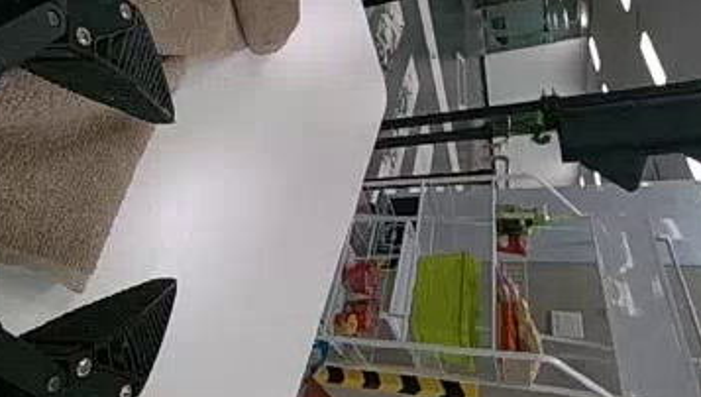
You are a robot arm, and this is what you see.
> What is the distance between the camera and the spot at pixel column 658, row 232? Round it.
217 centimetres
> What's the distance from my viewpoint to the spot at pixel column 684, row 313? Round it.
175 centimetres
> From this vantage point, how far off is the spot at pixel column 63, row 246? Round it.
20 centimetres
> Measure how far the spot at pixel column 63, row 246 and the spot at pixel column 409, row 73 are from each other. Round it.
456 centimetres
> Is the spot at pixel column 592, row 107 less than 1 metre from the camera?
no
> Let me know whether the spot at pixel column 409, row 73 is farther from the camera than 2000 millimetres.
yes
